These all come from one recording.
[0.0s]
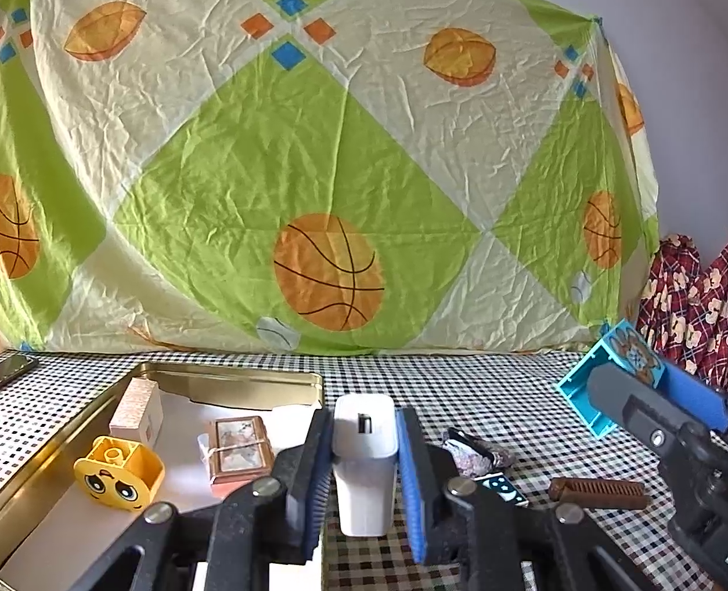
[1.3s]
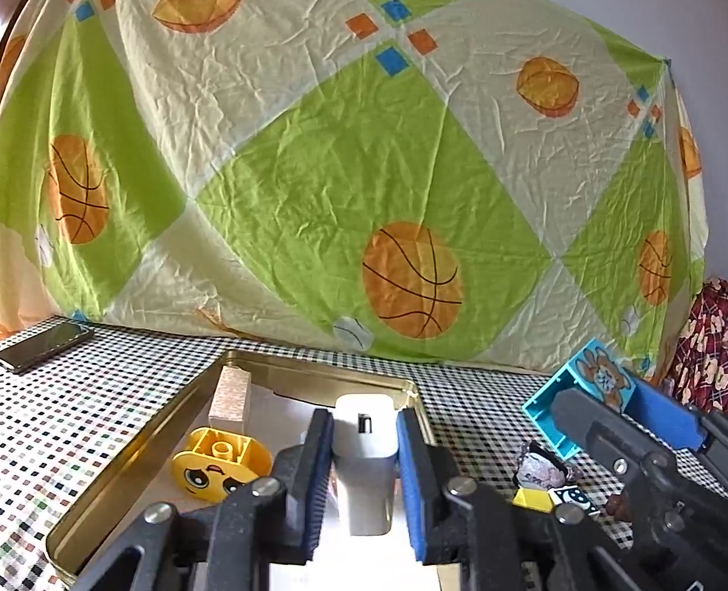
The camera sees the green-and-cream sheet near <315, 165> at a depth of 43.4 cm.
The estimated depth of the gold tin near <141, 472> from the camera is 17.4 cm.
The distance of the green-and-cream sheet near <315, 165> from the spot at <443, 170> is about 17.4 cm.
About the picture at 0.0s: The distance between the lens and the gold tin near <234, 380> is 33.3 cm.
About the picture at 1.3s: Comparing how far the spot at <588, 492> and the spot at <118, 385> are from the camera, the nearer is the spot at <588, 492>.
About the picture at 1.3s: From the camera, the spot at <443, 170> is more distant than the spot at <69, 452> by 27.8 cm.
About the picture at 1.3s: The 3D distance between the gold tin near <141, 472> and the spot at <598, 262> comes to 69.5 cm.
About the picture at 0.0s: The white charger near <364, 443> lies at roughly 10.9 cm from the camera.
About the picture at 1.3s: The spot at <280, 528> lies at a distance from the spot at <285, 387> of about 29.8 cm.
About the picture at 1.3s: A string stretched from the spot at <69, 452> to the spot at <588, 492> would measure 46.9 cm.
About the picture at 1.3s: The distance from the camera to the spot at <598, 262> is 53.8 cm.
